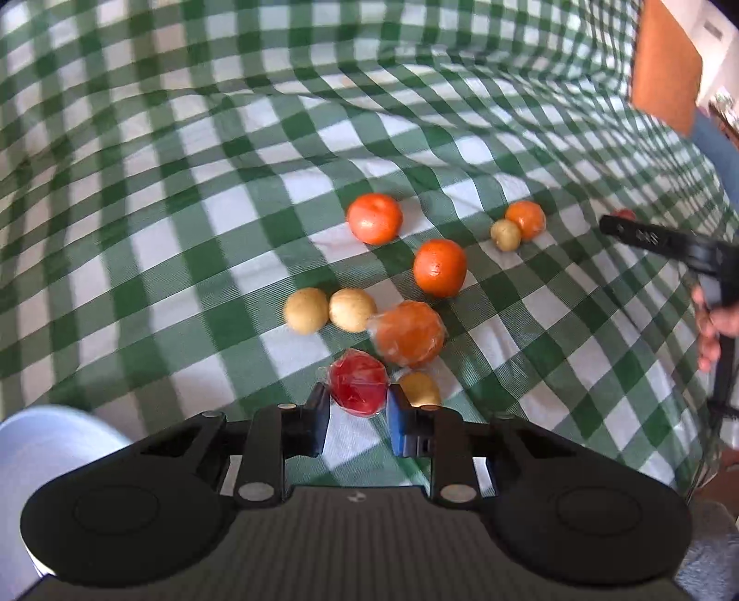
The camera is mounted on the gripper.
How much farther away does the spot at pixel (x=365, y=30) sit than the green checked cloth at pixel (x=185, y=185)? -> It's 9.2 centimetres deeper.
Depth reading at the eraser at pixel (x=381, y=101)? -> I can't tell, because I don't see any eraser.
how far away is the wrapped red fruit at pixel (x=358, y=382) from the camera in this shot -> Maybe 13.8 centimetres.
